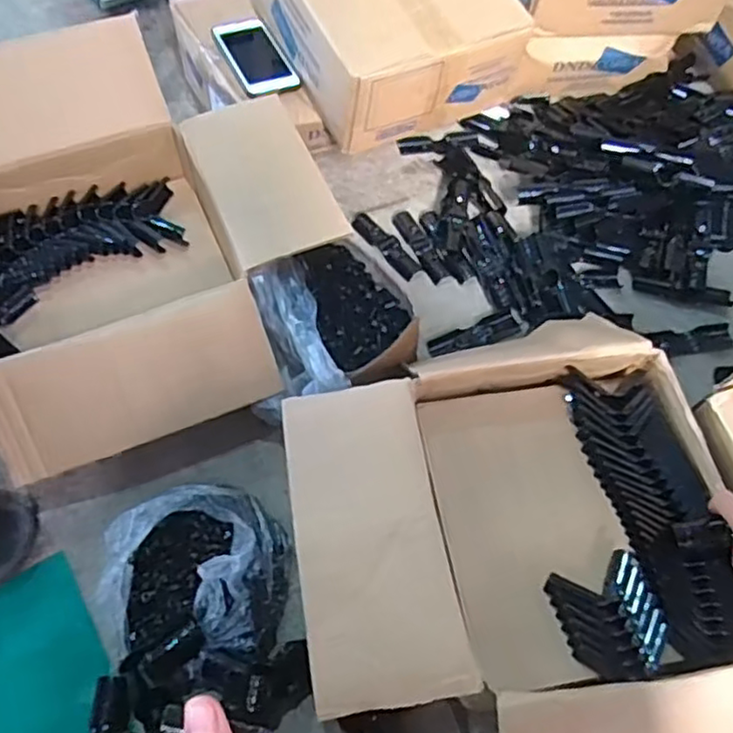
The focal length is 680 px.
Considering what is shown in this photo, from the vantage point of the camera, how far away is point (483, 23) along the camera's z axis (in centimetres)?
88.1

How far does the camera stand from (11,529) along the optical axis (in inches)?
28.89

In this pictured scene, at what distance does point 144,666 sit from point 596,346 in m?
0.557

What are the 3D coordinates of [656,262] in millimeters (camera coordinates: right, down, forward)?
(398, -143, 933)

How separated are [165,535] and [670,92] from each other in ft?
3.404

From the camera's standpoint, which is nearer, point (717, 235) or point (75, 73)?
point (75, 73)

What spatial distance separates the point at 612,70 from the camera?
3.513ft

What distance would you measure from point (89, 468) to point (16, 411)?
12.9 cm

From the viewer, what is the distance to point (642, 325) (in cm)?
90.2

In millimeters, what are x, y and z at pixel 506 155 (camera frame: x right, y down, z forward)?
(214, -321, 1037)

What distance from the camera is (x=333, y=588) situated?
0.607 meters

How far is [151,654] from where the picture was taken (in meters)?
0.659

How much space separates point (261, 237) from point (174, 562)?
37.4cm

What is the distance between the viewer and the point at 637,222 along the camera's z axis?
954 mm

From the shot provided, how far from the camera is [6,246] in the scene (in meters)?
0.859

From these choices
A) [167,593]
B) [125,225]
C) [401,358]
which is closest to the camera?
[167,593]

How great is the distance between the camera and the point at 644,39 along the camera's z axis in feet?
3.412

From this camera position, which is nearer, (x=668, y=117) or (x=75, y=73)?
(x=75, y=73)

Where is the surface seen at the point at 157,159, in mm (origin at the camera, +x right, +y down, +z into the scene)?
(-283, -280, 920)

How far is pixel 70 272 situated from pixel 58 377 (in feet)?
0.653

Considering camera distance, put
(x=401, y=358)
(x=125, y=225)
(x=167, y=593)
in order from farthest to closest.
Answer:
(x=125, y=225)
(x=401, y=358)
(x=167, y=593)

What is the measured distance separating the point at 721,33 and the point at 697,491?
2.600ft

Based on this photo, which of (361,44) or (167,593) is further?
(361,44)
